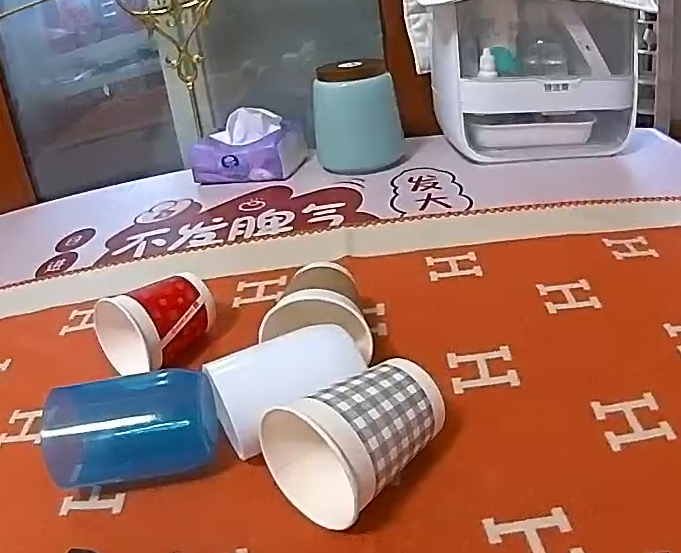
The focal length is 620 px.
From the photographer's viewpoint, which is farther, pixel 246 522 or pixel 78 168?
pixel 78 168

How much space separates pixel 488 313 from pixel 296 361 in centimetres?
18.2

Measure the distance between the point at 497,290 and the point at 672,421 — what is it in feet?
0.63

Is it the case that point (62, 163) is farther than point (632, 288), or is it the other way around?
point (62, 163)

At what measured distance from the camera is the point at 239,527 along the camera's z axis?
0.32m

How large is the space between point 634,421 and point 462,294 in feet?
0.62

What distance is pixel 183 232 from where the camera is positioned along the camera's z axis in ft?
2.32

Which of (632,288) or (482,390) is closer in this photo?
(482,390)

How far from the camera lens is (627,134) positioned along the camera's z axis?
2.472ft

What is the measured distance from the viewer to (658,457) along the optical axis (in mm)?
321

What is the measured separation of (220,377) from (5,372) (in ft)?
0.92

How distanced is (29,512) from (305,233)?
39.2 centimetres

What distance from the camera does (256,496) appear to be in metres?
0.34

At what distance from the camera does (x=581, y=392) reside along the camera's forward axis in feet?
1.25

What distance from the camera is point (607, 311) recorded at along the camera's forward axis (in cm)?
45.8

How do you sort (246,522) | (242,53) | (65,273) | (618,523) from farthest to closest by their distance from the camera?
1. (242,53)
2. (65,273)
3. (246,522)
4. (618,523)

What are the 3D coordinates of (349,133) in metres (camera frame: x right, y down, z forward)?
(0.010, -0.182, 0.764)

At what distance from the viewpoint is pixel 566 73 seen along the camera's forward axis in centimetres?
71.2

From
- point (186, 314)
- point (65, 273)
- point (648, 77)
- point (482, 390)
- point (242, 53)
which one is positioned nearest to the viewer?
point (482, 390)

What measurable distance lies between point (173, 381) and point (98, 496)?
0.09 metres

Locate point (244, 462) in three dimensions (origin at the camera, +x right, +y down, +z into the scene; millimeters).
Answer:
(-61, 115, 368)

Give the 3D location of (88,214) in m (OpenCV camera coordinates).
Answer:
(-0.360, -0.100, 0.832)

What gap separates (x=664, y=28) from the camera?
9.765ft
